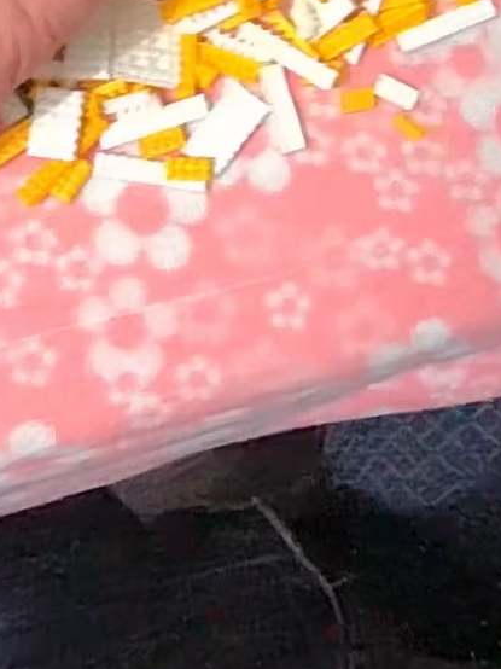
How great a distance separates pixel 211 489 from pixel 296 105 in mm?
279

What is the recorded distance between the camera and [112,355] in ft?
0.930

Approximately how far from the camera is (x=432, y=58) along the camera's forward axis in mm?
288

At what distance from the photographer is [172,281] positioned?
0.283m

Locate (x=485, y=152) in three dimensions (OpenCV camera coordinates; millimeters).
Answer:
(89, -69, 296)

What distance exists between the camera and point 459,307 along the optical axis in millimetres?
302

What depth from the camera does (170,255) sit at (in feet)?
0.927

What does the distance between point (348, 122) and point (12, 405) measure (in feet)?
0.505

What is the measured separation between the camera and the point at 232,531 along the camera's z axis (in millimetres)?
500

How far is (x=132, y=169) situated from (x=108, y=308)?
1.93 inches

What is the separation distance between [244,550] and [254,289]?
250mm

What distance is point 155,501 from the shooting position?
50.1 cm

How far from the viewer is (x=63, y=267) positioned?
27.8cm

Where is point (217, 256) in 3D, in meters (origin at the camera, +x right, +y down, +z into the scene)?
(-0.012, -0.028, 0.285)

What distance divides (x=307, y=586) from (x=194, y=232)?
0.272 metres

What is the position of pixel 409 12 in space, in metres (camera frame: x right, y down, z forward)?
(0.059, -0.117, 0.275)

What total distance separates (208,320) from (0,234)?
0.078 metres

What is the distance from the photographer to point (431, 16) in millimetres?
285
